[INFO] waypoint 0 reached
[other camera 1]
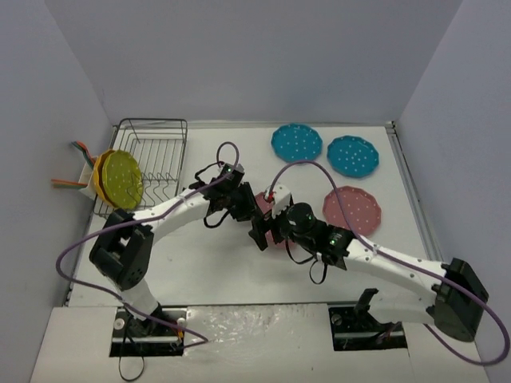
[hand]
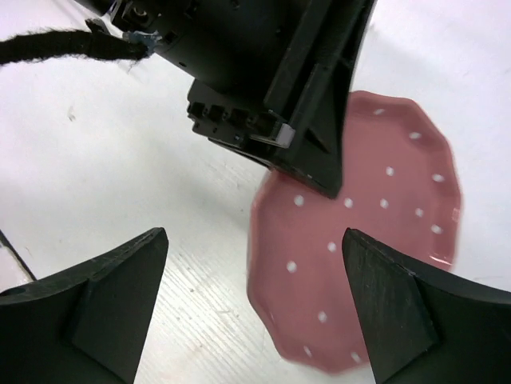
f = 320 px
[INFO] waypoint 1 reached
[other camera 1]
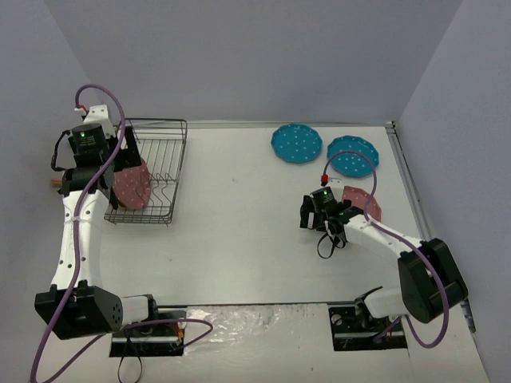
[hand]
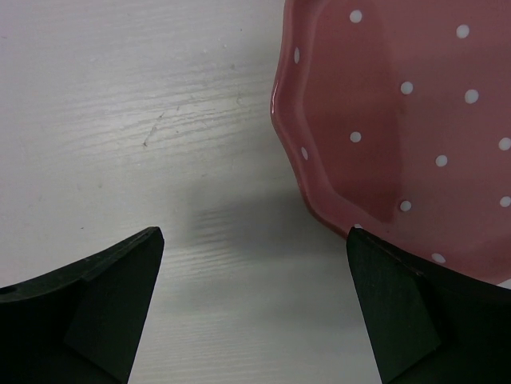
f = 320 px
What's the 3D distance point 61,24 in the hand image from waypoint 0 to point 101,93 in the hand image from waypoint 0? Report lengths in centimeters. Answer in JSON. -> {"answer_cm": 13.0}
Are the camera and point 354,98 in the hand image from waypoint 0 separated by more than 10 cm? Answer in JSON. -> {"answer": true}
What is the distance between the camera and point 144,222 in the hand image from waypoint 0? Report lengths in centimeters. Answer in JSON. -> {"answer_cm": 31.5}
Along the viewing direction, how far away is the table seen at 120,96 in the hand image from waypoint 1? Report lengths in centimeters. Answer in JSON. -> {"answer_cm": 16.7}
